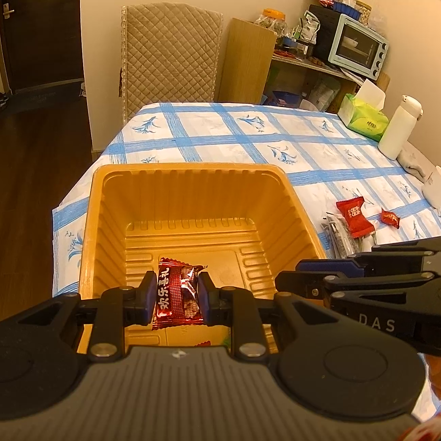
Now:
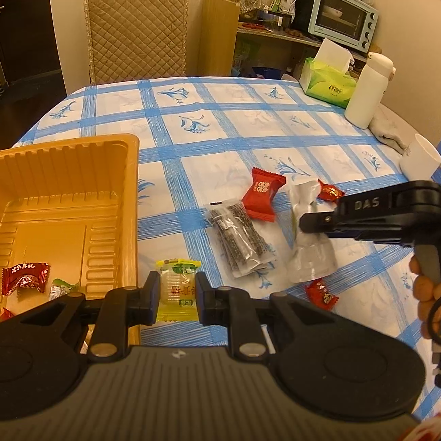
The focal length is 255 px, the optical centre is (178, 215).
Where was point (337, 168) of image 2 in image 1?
[387, 196]
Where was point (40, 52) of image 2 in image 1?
[47, 61]
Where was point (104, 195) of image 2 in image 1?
[241, 222]
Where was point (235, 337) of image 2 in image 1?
on the gripper
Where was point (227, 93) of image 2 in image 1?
[292, 124]
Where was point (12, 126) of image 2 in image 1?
[19, 136]
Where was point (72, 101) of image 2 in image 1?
[152, 117]
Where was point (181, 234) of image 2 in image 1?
hidden
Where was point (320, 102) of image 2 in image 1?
[359, 136]
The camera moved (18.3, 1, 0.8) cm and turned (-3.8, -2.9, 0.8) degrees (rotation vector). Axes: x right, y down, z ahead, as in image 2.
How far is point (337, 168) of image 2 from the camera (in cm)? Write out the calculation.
In image 1: (387, 196)
Lens distortion: too large to triangulate
Depth by eye: about 35.7 cm
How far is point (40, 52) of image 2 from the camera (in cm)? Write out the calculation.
In image 1: (47, 61)
Lens distortion: too large to triangulate
Depth by eye: about 206.8 cm
